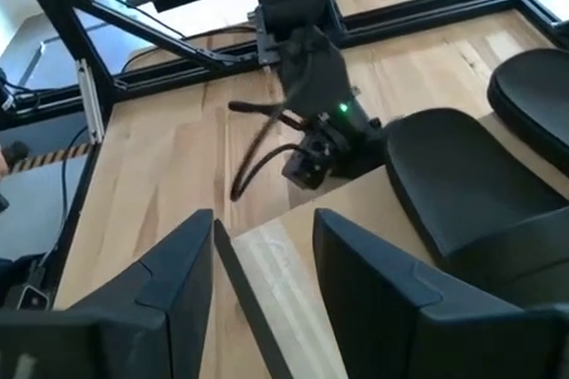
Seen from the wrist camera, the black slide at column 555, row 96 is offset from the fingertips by 9.4 inches to the right.
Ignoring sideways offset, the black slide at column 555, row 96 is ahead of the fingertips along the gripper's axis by 8.3 inches.
